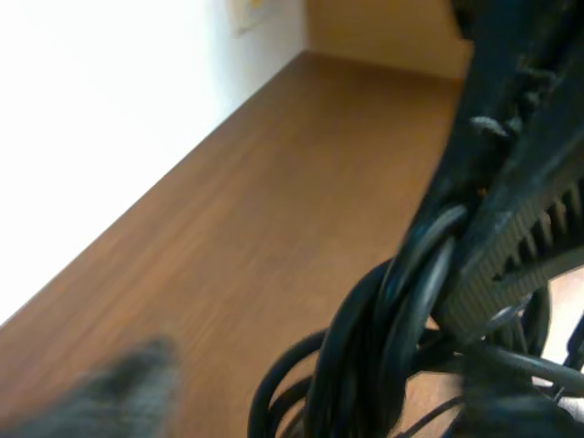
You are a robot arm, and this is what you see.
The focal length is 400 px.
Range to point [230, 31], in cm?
71.4 centimeters
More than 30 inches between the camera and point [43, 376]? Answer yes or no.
No
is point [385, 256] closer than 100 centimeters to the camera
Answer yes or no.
Yes
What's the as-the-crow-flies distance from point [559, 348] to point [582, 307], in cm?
7.1 centimeters
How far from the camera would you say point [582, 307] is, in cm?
45.3 centimeters
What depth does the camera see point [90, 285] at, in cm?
55.3 centimeters
